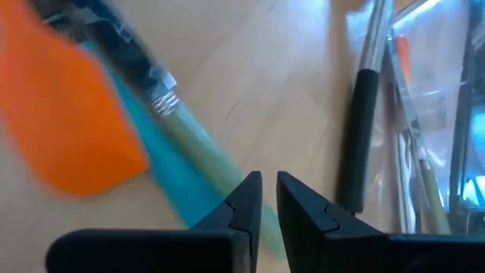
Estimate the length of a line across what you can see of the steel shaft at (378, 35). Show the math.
True size ≈ 1.6 cm
Edge pixels: (367, 32), (386, 37)
Apparent size = sqrt((386 - 367)^2 + (37 - 32)^2) = 20 px
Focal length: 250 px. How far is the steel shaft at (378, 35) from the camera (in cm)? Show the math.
Distance = focal length * true size / apparent size = 250 * 1.6 / 20 = 20.0 cm
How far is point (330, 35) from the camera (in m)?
0.202
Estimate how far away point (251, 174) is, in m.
0.102
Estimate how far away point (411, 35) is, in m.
0.276
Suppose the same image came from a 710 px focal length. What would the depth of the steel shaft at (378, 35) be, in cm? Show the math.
Distance = focal length * true size / apparent size = 710 * 1.6 / 20 = 56.8 cm
